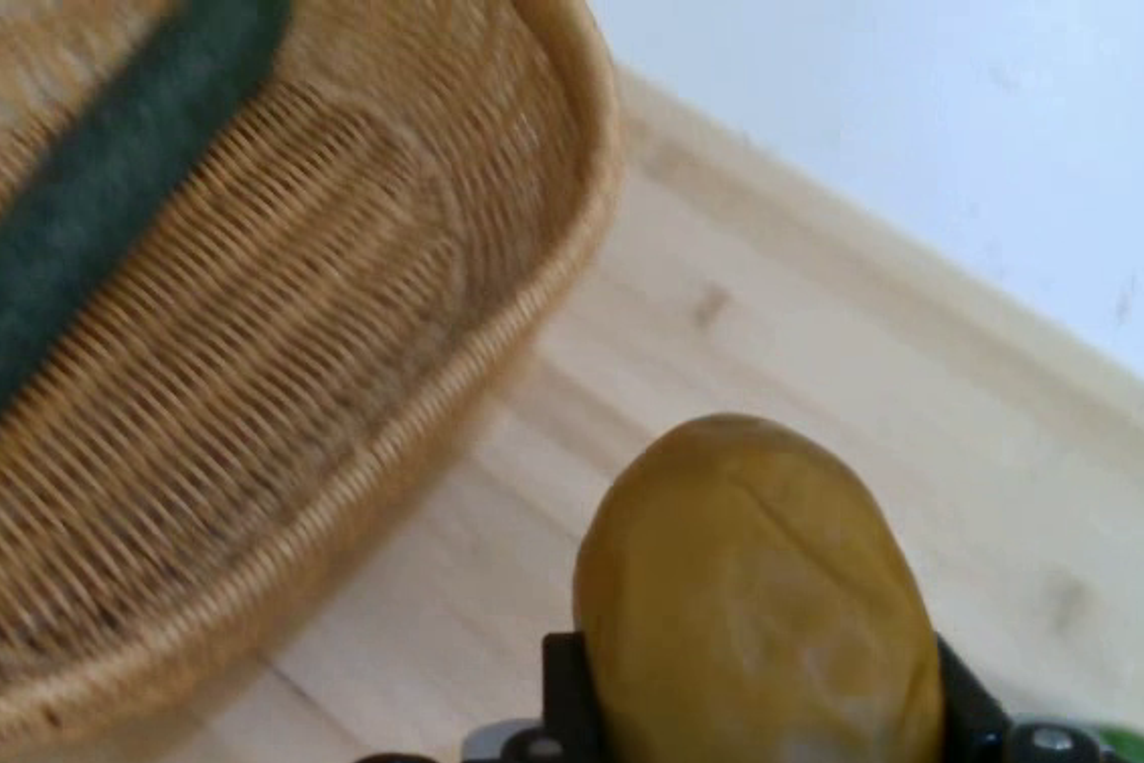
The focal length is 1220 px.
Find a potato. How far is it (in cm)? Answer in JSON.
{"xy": [760, 648], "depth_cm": 14.9}
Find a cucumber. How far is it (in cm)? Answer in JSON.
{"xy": [51, 241], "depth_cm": 35.3}
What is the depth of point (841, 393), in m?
0.426
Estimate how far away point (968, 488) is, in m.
0.409
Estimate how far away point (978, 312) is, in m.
0.450
